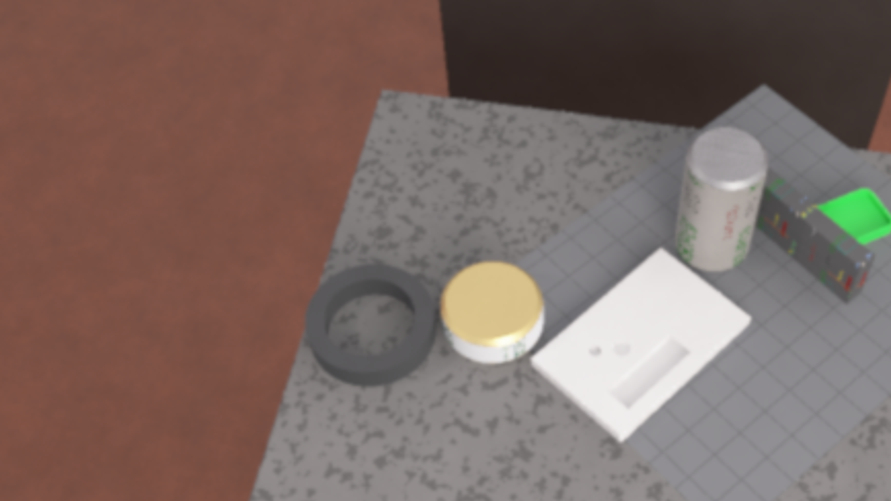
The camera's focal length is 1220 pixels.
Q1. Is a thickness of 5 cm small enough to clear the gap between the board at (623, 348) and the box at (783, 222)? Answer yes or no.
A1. Yes

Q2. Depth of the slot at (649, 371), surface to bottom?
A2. 1 cm

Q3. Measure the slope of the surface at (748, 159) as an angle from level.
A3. 0 deg

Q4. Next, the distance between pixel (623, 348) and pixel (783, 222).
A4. 18 cm

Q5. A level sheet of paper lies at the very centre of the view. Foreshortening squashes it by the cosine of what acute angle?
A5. 36 deg

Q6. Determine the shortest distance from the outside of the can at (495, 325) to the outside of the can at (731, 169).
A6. 13 cm

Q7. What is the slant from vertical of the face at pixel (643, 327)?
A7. 90 deg

